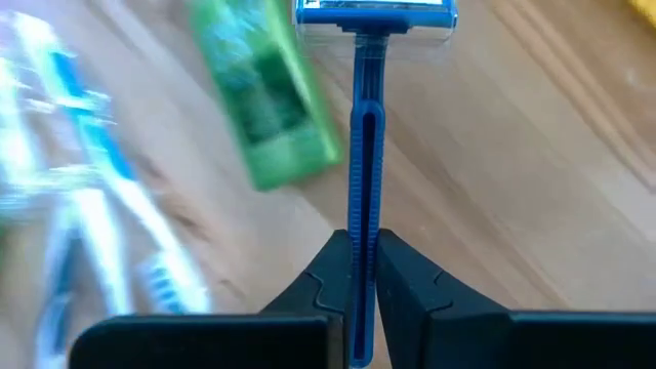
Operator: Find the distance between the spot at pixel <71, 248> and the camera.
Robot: Approx. 6.2 inches.
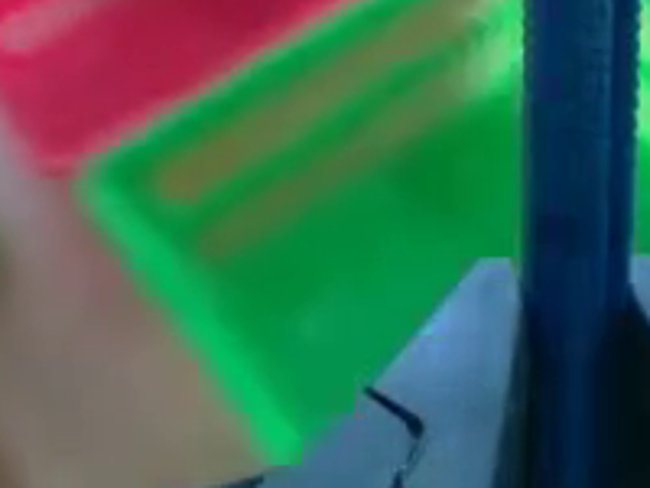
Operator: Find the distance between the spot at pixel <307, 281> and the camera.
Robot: Approx. 11.5 inches.
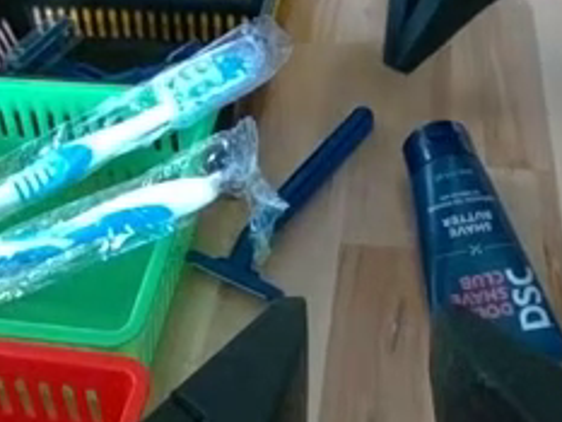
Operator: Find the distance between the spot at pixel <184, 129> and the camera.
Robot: Approx. 10.6 inches.
